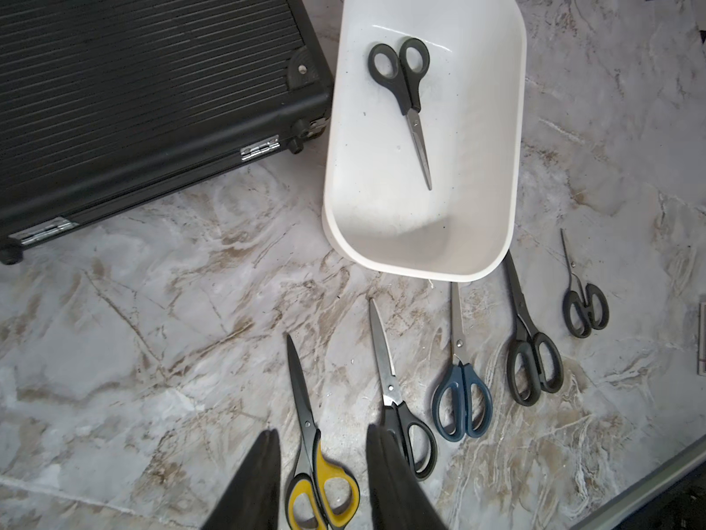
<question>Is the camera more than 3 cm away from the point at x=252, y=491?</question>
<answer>Yes</answer>
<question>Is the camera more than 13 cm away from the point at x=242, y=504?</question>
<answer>No</answer>
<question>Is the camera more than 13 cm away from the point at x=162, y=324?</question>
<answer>Yes</answer>
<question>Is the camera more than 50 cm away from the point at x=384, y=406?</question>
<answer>No</answer>
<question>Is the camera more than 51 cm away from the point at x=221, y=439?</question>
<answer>No</answer>
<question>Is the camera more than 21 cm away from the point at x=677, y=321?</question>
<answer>Yes</answer>
